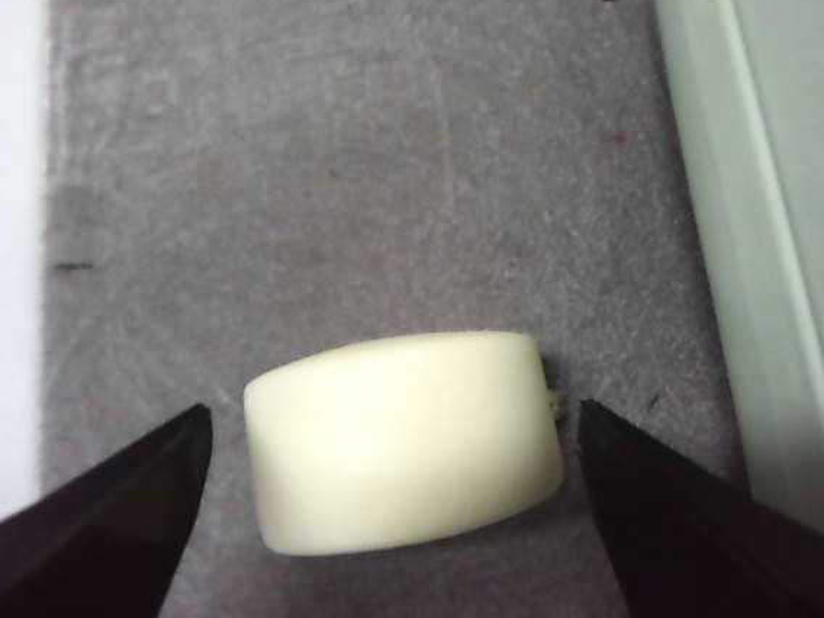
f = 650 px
Check the distance from my fingertips to the plain smooth bun at pixel x=405, y=457. Round it.
1 centimeter
